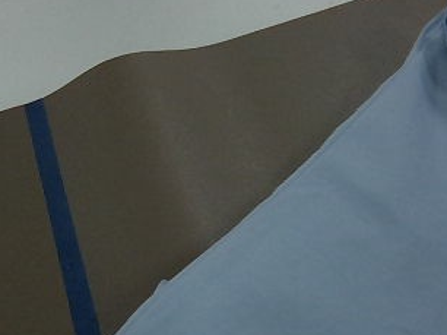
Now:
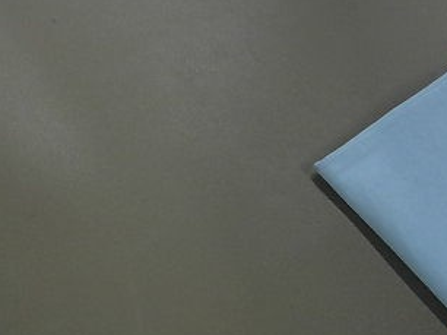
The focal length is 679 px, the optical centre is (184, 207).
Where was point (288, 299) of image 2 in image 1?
out of view
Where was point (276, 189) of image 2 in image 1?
out of view
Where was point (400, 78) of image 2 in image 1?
out of view
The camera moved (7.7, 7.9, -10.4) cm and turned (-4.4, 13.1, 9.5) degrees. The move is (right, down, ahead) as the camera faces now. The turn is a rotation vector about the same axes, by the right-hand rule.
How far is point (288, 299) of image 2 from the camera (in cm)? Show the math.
Match in image 1: out of view, so can't triangulate
Estimated depth: about 31.8 cm
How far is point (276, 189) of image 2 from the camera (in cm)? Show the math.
Match in image 1: out of view, so can't triangulate
Estimated depth: about 34.6 cm
